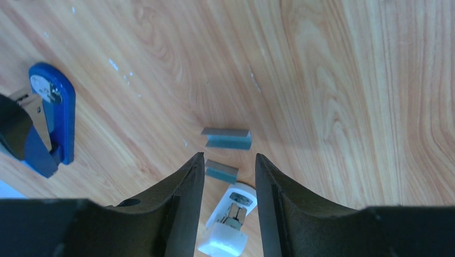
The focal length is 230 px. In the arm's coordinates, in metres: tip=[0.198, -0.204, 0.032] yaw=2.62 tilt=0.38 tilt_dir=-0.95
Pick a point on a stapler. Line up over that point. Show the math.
Stapler: pixel (38, 109)
Spot straight below the gripper: (239, 137)
Gap right in the picture ≈ -0.165 m
Gap up in the picture ≈ -0.002 m
Picture right, in the arm's axes = (cos(yaw), sin(yaw)) = (cos(2.62), sin(2.62)) = (-0.867, 0.498)
Picture up, in the arm's axes = (-sin(yaw), cos(yaw)) = (-0.498, -0.867)
Move = gap right · picture right + gap up · picture up = -0.165 · (-0.867, 0.498) + (-0.002) · (-0.498, -0.867) = (0.144, -0.080) m
Target = tip + move = (0.198, -0.204) + (0.144, -0.080) = (0.342, -0.284) m
Distance to move = √(0.144² + (-0.080)²) = 0.165 m
Lined up before moving (within 0.02 m)? 0.165 ≥ 0.02, so no
